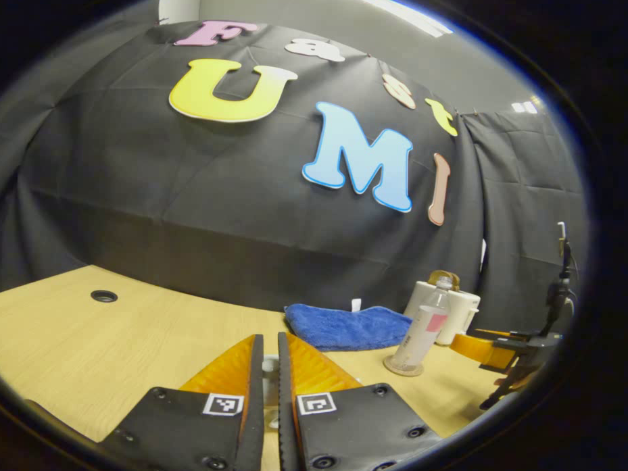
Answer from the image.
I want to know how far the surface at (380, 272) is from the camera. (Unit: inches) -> It's roughly 24.6 in from the lens.
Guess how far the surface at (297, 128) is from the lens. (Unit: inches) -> Roughly 20.9 in.
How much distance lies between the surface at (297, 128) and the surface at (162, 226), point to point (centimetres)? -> 45.6 cm or so.
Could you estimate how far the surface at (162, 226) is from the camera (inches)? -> 16.0 in or so.
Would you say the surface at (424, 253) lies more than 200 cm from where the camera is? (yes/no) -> no
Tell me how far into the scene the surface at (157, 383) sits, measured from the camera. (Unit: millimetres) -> Around 133 mm.
